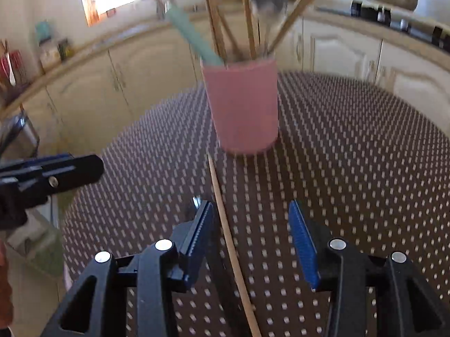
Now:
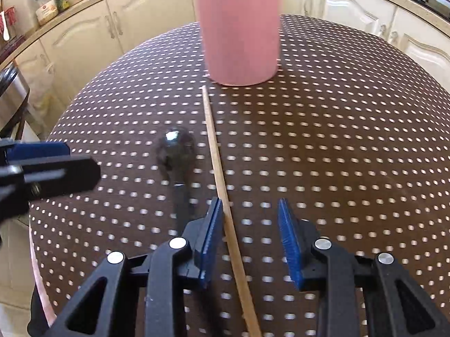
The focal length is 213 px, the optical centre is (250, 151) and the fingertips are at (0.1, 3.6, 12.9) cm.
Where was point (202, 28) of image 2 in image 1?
[210, 105]
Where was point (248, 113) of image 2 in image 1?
[255, 181]
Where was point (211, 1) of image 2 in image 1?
[218, 86]
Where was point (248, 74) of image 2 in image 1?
[252, 143]
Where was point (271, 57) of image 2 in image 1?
[272, 127]
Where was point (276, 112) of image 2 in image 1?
[281, 177]
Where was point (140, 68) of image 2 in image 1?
[152, 134]
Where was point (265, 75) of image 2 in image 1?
[268, 142]
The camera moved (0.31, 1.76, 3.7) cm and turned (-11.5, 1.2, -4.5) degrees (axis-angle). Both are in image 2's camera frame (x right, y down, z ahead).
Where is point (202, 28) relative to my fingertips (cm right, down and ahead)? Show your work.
In image 1: (210, 105)
Lens distortion: too large to triangulate
Depth: about 16.6 cm
Right of the camera: about -4.4 cm
Down from the camera: about -11.1 cm
Offset = (right, down, depth) - fingertips = (-4.4, -11.1, 16.6) - (0.1, 3.6, 12.9) = (-4.5, -14.7, 3.7) cm
Between the fingers? no
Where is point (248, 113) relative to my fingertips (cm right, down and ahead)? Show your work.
In image 1: (255, 181)
Lens distortion: small
With the camera's turn undone = (255, 181) rotated by (11.5, -1.2, 4.5) degrees = (250, 138)
Disparity in y = 138 - 113 = 25 px
Pixels from centre = 138 - 151 = -13 px
Depth = (focal length * move down - pixels from centre * move ahead) / disparity = (213 * 1.76 - (-13) * 3.7) / 25 = (374.88 - (-48.1)) / 25 = 422.98 / 25 = 16.9 cm
Right of the camera = (x - centre x) * depth / focal length = (248 - 250) * 16.9 / 213 = -0.2 cm
Down from the camera = (y - centre y) * depth / focal length = (113 - 151) * 16.9 / 213 = -3.0 cm
Offset = (right, down, depth) - fingertips = (-0.2, -3.0, 16.9) - (0.1, 3.6, 12.9) = (-0.3, -6.6, 4.0) cm
Between the fingers? no
